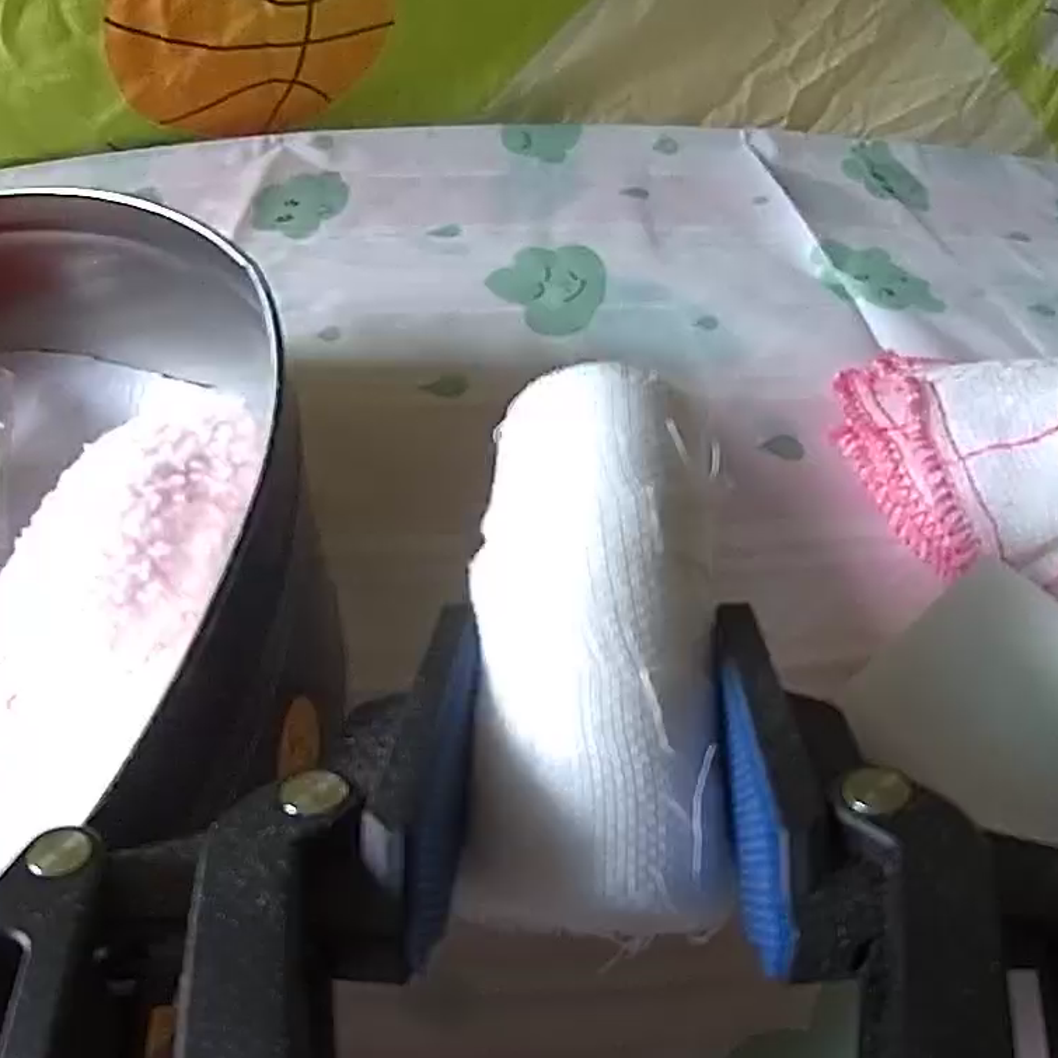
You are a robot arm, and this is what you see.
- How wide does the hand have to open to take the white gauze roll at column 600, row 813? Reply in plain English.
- That'd be about 0.028 metres.
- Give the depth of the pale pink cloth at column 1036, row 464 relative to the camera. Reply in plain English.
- Somewhere near 0.182 metres.
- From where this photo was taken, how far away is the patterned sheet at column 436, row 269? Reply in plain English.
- It's 0.309 metres away.
